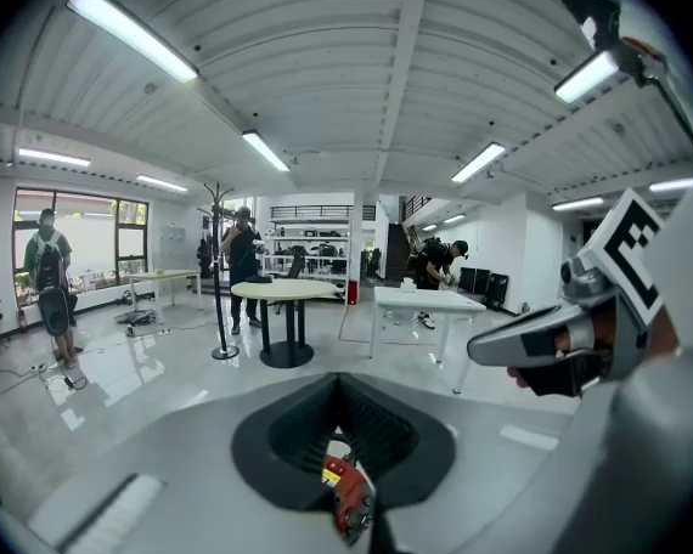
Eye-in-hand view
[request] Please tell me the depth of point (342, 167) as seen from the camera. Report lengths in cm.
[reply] About 334.3 cm from the camera.
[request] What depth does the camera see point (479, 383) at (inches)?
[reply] Around 50.9 in.
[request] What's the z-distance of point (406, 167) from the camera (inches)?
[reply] The depth is 125.9 in.
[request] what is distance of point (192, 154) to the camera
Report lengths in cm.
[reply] Estimated at 228.9 cm.
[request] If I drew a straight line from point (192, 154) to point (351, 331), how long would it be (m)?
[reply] Straight line: 3.957 m.
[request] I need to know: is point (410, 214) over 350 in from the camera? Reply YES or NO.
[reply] NO
